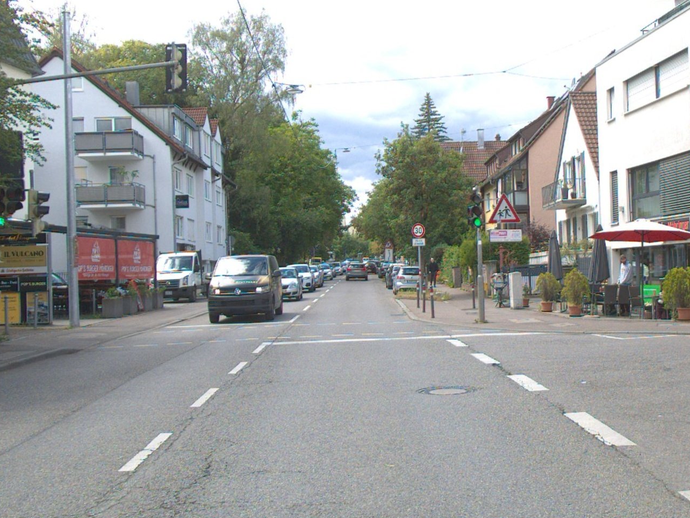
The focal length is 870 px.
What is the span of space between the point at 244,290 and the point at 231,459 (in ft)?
60.2

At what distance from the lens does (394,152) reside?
39113 mm

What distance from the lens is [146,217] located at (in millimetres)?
49706

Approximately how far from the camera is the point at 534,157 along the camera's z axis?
5124 centimetres

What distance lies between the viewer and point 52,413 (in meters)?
9.89

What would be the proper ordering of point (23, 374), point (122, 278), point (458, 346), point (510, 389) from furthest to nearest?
point (122, 278) → point (458, 346) → point (23, 374) → point (510, 389)

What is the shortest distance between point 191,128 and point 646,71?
3410cm

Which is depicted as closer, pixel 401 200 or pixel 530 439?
pixel 530 439

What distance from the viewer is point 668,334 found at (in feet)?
56.9

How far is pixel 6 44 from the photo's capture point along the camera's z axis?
16.6 meters

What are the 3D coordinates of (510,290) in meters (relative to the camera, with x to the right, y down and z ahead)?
(5.54, 0.99, 28.63)

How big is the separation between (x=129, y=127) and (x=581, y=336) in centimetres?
3751

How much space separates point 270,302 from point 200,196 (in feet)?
106

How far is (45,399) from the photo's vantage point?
1105 centimetres

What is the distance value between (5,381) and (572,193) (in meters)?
33.3

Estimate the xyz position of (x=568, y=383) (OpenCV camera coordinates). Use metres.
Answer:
(2.80, 1.49, 10.72)

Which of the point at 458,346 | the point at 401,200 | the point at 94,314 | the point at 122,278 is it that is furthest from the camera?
the point at 401,200

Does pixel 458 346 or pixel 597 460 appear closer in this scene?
pixel 597 460

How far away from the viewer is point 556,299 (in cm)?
2831

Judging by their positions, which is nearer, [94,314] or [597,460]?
[597,460]

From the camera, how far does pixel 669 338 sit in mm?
16661

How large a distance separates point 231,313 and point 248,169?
48683 mm

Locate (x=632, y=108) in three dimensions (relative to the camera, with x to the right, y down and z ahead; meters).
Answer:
(9.35, -4.67, 27.61)
